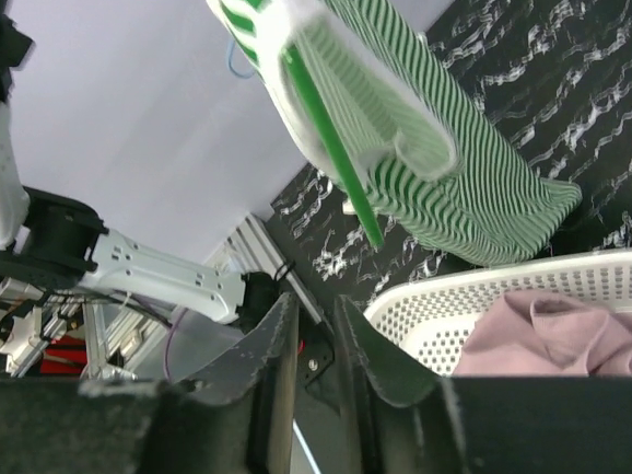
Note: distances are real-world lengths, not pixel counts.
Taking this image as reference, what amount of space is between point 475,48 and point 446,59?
0.165 feet

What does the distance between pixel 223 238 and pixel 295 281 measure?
0.854 feet

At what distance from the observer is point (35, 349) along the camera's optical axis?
4.296 feet

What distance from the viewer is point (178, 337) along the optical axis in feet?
2.933

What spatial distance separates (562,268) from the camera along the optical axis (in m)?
0.414

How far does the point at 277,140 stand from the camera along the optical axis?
85.4 centimetres

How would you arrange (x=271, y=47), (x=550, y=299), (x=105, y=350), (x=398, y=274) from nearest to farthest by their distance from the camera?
(x=271, y=47) < (x=550, y=299) < (x=398, y=274) < (x=105, y=350)

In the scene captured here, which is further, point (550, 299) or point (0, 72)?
point (550, 299)

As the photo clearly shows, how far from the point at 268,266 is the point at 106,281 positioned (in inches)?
14.05

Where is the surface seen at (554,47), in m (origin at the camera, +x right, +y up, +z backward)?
(0.357, 0.282, -0.637)

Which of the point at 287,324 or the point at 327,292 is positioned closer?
the point at 287,324

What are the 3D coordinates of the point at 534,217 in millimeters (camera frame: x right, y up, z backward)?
(235, 21, -458)

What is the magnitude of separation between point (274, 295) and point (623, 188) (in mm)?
460

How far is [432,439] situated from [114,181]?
81.4 centimetres

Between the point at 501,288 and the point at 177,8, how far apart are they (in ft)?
1.999

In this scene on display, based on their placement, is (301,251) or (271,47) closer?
(271,47)

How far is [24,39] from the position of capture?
0.260 metres

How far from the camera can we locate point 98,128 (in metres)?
0.703

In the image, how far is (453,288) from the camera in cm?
49.6

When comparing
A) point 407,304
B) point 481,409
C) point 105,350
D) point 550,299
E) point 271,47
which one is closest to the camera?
point 481,409

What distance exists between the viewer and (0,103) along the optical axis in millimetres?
307

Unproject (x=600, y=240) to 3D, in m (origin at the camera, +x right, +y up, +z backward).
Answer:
(0.326, -0.004, -0.484)

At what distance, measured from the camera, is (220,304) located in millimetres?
559
